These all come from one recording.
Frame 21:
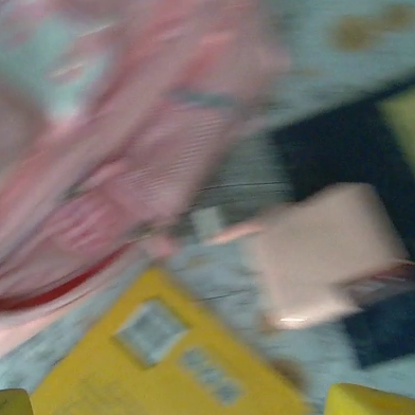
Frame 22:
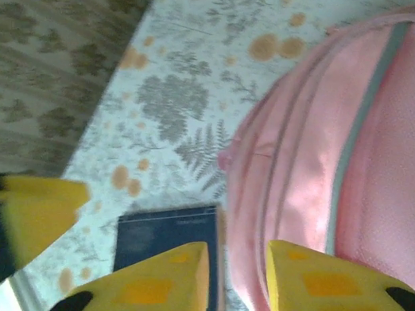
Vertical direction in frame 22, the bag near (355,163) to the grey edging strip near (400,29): up.
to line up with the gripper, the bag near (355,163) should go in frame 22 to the left.
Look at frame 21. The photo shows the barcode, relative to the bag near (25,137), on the right.
